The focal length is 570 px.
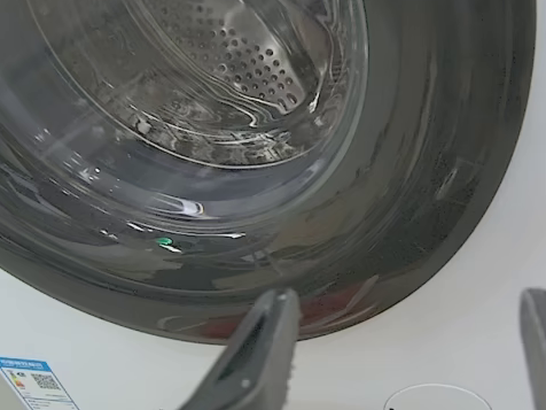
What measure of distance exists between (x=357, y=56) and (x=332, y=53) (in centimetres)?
4.8

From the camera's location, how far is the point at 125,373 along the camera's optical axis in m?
0.639

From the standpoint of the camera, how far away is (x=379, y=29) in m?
0.340

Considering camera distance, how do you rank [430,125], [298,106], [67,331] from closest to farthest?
[430,125], [298,106], [67,331]

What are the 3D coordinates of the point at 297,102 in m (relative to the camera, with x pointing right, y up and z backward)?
(0.020, 0.078, -0.461)

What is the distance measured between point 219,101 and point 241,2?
0.262ft

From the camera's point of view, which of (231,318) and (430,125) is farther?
(231,318)

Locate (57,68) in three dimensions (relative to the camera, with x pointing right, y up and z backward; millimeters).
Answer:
(-162, 103, -497)

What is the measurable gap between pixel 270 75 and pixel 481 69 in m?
0.188

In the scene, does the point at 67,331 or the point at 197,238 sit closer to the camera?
the point at 197,238

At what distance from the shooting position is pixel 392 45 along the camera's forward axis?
0.340m

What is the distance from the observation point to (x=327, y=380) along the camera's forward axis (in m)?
0.558

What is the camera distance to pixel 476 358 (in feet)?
1.610

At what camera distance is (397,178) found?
0.377 meters

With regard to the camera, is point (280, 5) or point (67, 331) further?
point (67, 331)

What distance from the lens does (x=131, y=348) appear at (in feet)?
1.995

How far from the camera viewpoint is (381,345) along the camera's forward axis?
0.511m

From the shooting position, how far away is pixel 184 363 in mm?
601

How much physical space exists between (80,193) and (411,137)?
279 mm

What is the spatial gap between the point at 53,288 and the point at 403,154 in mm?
331

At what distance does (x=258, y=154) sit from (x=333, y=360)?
208 millimetres

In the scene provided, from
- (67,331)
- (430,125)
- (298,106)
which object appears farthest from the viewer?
(67,331)

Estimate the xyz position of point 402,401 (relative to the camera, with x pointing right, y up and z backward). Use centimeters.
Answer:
(12.7, -19.9, -54.9)
